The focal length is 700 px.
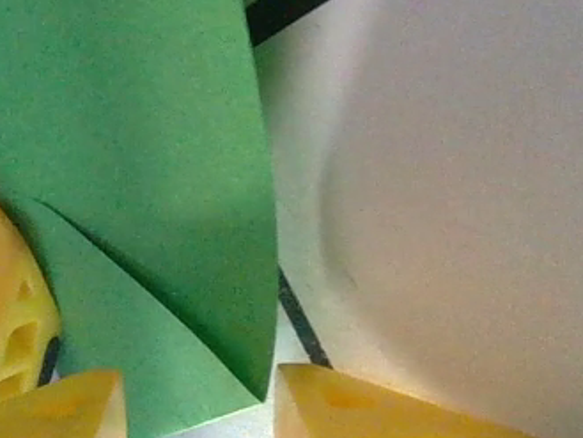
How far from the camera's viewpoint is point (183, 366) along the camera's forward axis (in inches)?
4.72

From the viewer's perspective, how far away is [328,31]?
0.221 feet

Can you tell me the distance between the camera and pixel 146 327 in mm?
122

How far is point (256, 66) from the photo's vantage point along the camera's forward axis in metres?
0.08

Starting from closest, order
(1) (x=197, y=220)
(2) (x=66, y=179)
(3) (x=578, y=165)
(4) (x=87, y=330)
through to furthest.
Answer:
1. (3) (x=578, y=165)
2. (1) (x=197, y=220)
3. (2) (x=66, y=179)
4. (4) (x=87, y=330)

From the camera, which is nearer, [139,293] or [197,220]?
[197,220]

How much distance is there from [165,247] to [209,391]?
28 millimetres

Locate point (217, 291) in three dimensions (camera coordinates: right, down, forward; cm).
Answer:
(-1.1, 1.0, 10.0)

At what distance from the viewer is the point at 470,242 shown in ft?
0.23

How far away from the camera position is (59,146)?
10.9cm

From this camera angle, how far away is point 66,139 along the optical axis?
0.11 m

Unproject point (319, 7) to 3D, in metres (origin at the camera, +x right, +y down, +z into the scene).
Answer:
(0.003, -0.020, 0.067)

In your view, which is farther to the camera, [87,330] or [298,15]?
[87,330]

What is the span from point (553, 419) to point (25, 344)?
0.11 m

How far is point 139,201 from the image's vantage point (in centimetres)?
10.1

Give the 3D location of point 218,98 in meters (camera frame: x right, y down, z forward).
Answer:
(-0.008, -0.013, 0.078)

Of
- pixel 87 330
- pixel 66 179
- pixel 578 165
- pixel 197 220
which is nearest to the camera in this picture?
pixel 578 165

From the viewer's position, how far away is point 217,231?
0.09m

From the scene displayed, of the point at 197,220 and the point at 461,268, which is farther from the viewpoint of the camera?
the point at 197,220

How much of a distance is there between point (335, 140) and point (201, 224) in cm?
2.7
